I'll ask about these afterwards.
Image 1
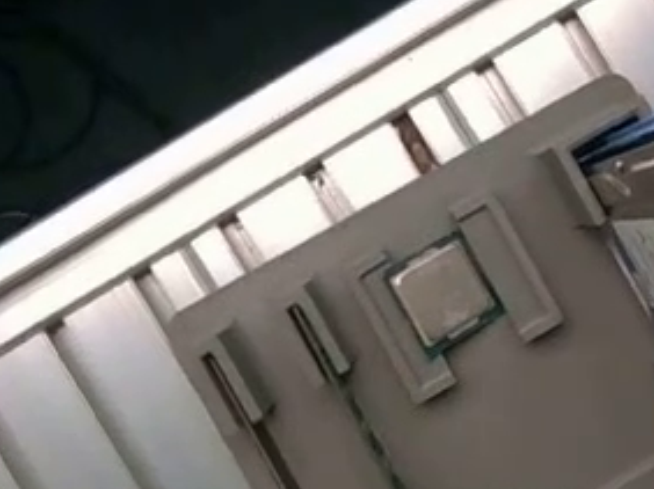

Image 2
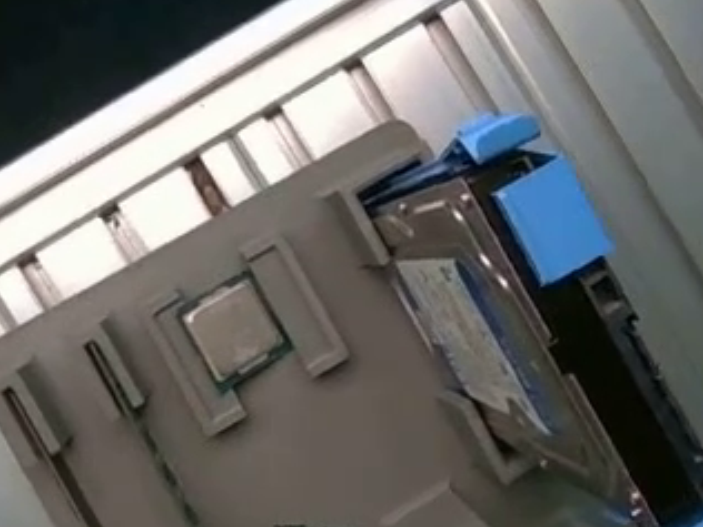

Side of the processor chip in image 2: left.
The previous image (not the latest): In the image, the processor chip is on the right.
